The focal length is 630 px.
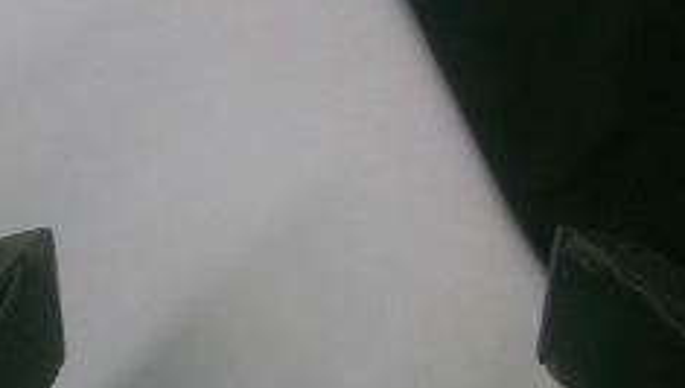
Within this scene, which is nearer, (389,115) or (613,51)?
(389,115)

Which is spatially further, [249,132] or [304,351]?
[249,132]

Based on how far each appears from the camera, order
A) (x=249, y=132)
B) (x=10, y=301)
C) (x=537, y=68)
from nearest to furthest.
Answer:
(x=10, y=301) < (x=249, y=132) < (x=537, y=68)

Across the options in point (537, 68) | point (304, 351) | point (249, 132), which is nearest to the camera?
point (304, 351)

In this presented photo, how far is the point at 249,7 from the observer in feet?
0.652

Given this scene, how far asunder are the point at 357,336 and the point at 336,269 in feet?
0.058

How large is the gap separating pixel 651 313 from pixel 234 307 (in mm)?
90

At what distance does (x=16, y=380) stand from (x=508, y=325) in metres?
0.123

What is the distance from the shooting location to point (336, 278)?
15.8cm

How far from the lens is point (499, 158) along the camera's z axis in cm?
19.2

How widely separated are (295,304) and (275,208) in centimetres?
2.7

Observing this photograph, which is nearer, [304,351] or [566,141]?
[304,351]

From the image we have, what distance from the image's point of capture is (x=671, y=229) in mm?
197

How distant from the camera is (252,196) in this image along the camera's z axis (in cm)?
16.3

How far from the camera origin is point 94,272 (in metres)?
0.139

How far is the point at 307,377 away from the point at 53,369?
0.066m

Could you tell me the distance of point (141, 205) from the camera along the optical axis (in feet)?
0.498

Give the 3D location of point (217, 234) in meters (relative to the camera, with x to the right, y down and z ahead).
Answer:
(-0.031, 0.010, 0.154)

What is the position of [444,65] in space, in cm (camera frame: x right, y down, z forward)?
(3.1, -4.0, 20.8)

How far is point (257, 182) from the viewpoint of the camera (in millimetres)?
166

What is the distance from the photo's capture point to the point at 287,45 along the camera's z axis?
19.5cm

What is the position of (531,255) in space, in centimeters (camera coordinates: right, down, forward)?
(5.0, 1.7, 17.9)

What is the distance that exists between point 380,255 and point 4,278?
0.342 ft
